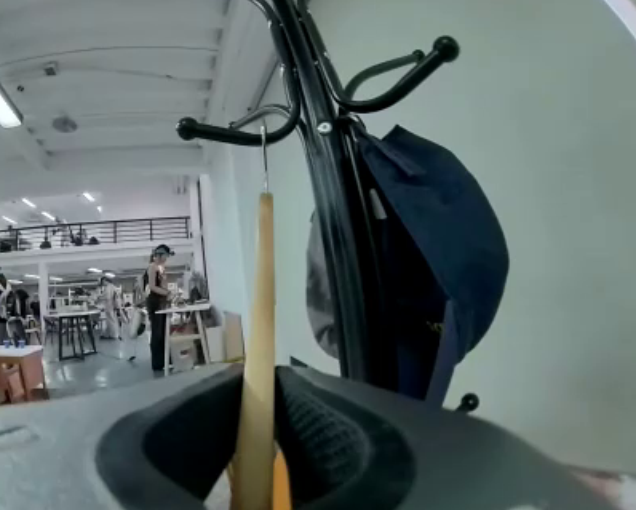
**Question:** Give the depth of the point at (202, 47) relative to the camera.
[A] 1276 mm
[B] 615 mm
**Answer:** A

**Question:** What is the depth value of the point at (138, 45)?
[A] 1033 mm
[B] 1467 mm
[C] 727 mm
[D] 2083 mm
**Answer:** A

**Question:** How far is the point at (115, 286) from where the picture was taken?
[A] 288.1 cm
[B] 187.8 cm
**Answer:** A

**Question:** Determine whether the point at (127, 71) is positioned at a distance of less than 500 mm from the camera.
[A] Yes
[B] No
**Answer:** B

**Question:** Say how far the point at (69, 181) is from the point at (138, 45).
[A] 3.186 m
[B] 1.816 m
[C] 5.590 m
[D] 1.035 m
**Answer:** B

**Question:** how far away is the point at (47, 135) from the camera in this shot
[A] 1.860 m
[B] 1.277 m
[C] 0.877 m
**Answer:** B

